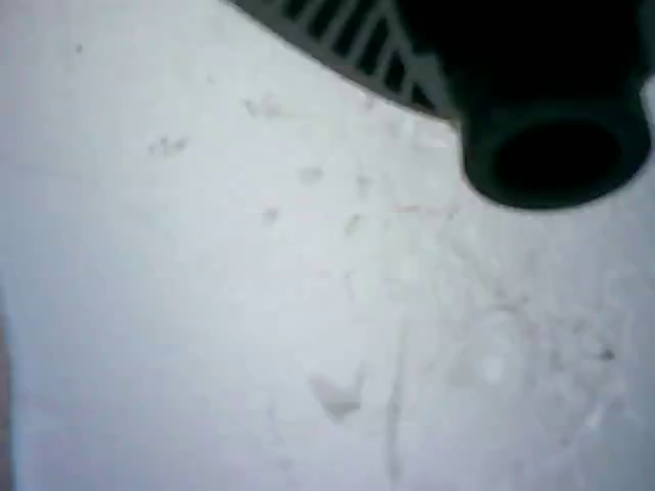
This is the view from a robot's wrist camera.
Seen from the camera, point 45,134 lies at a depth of 21 cm.
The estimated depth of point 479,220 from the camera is 21 cm.
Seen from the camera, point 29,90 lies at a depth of 21 cm.
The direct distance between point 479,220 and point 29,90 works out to 21 cm.
